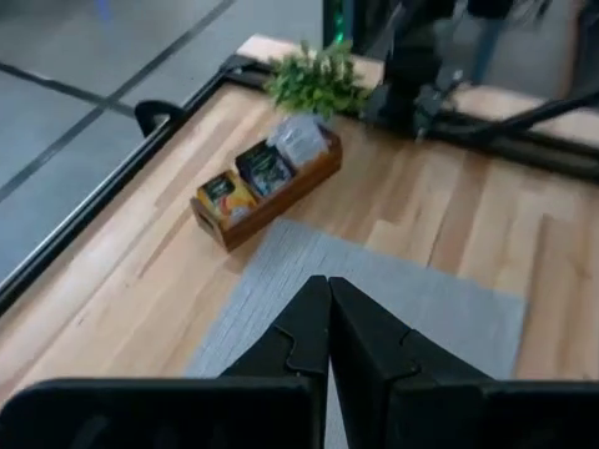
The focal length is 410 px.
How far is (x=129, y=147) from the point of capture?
2011 mm

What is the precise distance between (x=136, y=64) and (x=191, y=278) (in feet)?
7.55

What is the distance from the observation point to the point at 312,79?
2.130 feet

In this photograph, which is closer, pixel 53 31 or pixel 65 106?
pixel 65 106

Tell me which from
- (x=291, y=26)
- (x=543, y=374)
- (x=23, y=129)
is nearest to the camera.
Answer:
(x=543, y=374)

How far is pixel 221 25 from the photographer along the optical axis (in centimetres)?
267.9

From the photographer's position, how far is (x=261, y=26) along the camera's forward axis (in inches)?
104.31

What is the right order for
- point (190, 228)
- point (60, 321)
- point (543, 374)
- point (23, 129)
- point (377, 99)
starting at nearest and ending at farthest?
point (543, 374) < point (60, 321) < point (190, 228) < point (377, 99) < point (23, 129)

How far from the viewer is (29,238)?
1.71 m

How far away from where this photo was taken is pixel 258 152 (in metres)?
0.62

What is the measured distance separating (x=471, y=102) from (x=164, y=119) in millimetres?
585

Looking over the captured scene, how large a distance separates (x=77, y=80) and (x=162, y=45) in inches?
22.03

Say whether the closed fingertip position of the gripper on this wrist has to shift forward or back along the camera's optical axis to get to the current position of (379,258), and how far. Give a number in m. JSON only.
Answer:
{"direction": "forward", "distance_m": 0.472}

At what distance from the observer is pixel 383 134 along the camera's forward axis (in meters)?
0.74

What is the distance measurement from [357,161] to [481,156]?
0.21 metres

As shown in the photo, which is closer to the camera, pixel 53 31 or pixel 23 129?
pixel 23 129

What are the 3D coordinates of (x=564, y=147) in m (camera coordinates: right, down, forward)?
(0.456, -0.132, 0.693)

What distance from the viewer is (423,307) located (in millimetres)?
535

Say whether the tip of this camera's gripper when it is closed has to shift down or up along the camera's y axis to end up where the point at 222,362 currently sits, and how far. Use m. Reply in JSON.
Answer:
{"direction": "down", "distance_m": 0.152}

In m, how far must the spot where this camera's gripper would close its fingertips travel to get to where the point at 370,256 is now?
0.48

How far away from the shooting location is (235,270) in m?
0.58

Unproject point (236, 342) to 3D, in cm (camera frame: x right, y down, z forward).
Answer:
(-8.1, 15.1, 51.6)

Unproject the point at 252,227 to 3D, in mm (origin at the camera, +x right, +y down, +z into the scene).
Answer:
(-70, 5, 607)

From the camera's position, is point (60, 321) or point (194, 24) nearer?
point (60, 321)

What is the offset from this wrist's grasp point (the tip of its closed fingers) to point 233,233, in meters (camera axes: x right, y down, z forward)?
(-0.104, -0.006, 0.476)

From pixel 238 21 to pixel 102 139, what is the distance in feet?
4.19

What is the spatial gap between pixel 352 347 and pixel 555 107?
0.68 meters
